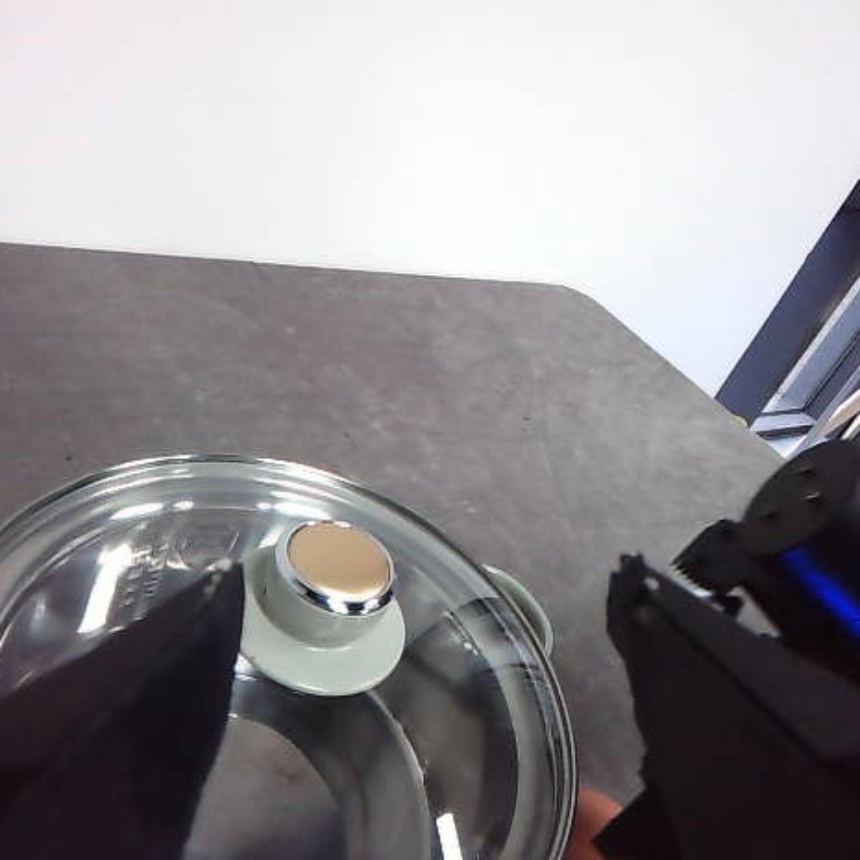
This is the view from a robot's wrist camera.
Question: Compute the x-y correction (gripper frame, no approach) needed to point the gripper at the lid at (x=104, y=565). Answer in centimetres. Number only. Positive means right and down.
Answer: -13.8, 11.2

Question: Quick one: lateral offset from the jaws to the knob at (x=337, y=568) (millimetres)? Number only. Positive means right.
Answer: -33

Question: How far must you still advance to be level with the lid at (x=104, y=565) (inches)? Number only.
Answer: 7.8

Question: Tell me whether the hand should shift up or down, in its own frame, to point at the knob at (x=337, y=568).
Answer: down

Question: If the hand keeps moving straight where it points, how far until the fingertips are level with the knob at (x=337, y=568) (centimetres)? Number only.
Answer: 14.3

